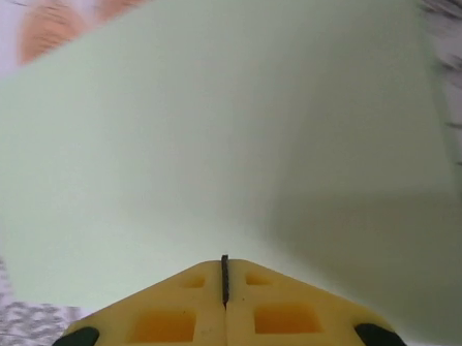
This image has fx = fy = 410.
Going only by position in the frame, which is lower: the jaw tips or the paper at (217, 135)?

the jaw tips

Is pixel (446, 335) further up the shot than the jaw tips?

no

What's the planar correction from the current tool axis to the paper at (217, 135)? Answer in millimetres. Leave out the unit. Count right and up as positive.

-2, 24

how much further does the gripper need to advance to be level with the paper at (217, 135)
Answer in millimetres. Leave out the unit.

27

